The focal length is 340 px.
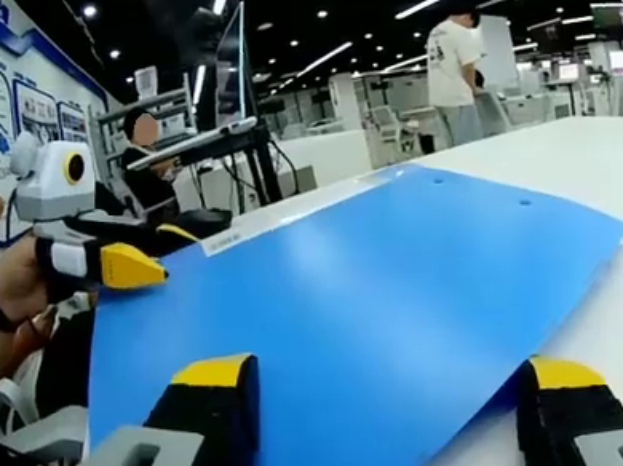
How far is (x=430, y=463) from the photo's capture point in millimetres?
90

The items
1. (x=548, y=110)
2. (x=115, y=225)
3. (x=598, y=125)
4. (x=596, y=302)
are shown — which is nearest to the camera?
(x=596, y=302)

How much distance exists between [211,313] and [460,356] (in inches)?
5.31

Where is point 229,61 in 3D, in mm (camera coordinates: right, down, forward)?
(-200, -372, 673)

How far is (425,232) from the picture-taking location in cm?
20.1

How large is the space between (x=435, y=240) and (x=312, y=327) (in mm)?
91

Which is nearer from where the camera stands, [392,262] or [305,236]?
[392,262]

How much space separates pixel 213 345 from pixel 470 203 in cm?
19.3

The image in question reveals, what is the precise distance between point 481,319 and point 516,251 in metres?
0.059

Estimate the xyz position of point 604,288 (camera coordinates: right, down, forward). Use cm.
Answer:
(15.5, 3.4, 13.1)

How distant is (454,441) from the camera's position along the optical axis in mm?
93

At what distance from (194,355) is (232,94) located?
626 mm

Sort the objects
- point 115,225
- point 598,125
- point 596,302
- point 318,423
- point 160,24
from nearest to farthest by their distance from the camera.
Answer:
1. point 318,423
2. point 596,302
3. point 115,225
4. point 598,125
5. point 160,24

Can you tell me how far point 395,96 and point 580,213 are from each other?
17.788 ft

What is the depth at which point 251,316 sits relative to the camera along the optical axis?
0.173 meters

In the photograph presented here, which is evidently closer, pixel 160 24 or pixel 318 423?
pixel 318 423

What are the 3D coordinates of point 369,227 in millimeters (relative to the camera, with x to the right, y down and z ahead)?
(39, -4, 226)

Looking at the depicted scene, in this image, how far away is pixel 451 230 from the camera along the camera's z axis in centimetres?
19.4

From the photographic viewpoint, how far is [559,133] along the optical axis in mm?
573

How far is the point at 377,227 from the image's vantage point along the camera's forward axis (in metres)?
0.223

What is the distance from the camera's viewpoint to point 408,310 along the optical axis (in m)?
0.141

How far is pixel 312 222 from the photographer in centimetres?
25.8

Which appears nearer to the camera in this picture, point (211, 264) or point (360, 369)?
point (360, 369)
